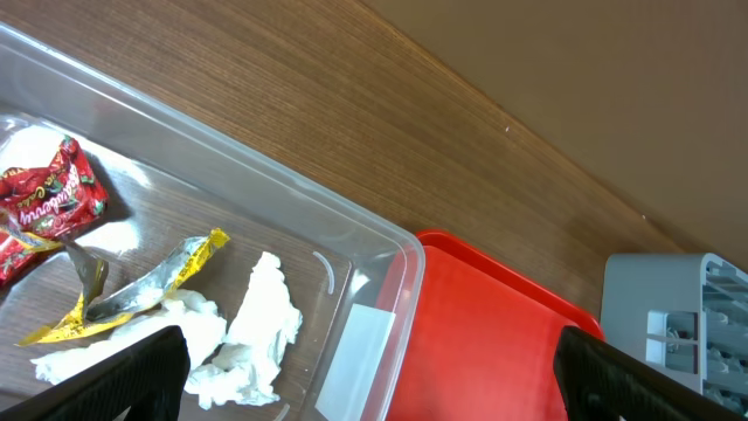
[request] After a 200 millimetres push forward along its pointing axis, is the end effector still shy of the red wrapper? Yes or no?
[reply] no
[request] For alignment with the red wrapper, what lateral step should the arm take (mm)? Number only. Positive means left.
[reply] 200
